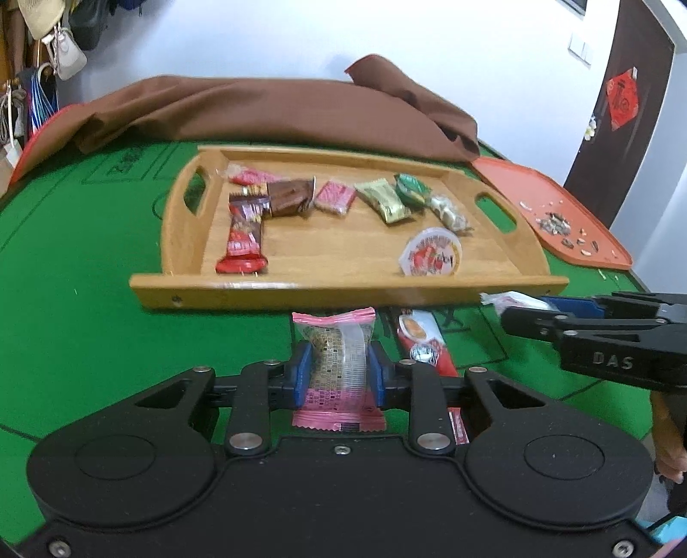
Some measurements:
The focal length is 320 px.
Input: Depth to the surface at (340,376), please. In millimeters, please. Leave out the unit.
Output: 140
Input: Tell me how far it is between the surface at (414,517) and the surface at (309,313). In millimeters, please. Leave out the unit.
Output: 184
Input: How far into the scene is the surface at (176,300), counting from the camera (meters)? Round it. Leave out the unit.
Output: 0.19
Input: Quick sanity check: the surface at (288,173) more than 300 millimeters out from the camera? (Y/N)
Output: Y
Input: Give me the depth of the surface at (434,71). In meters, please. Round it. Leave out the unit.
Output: 0.91
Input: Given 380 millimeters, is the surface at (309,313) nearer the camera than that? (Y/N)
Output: Y
